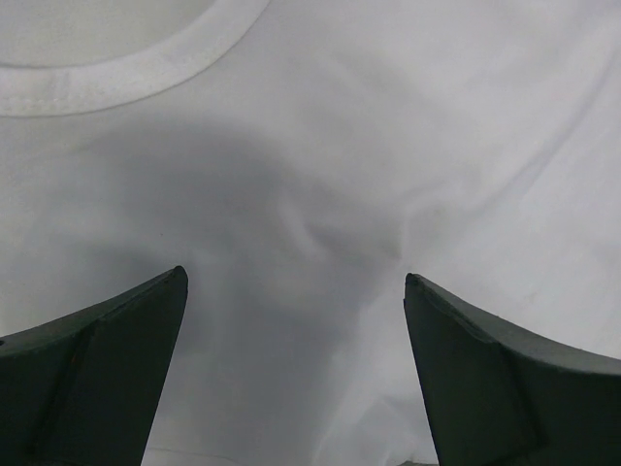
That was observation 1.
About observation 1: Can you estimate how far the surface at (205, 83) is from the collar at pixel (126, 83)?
27 mm.
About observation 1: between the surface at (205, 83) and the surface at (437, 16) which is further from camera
The surface at (437, 16).
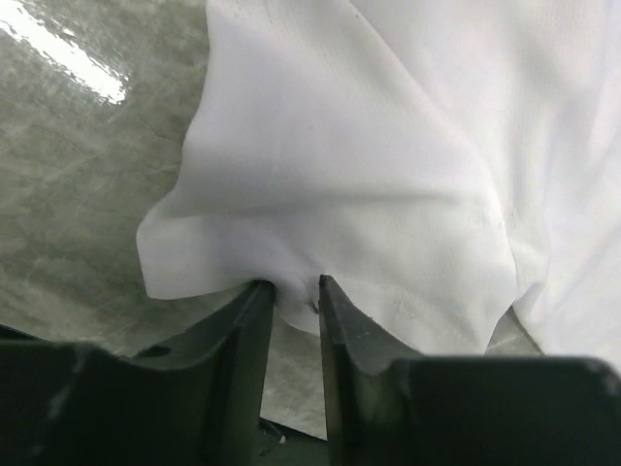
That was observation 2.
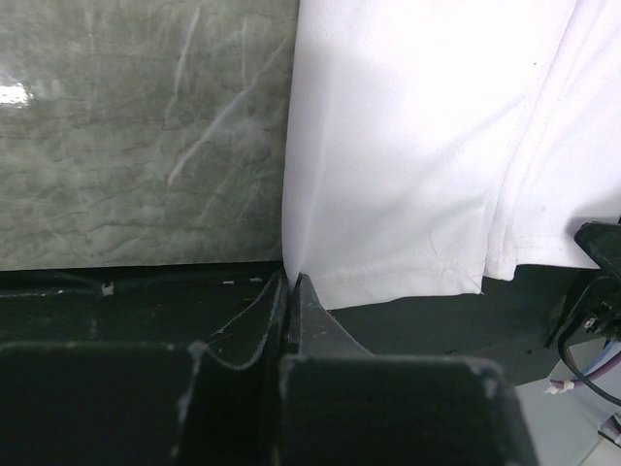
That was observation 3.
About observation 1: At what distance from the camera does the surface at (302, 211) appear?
174 mm.
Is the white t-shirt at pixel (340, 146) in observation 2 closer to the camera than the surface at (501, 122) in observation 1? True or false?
True.
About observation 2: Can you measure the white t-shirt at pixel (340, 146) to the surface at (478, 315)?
112 mm.
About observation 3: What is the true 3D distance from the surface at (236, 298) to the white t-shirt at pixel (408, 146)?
88 mm.
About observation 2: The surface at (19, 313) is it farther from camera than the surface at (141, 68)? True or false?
True.
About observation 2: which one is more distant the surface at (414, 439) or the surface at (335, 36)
The surface at (335, 36).
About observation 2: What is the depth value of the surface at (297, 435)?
208 mm.
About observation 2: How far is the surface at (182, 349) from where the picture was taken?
74 mm.
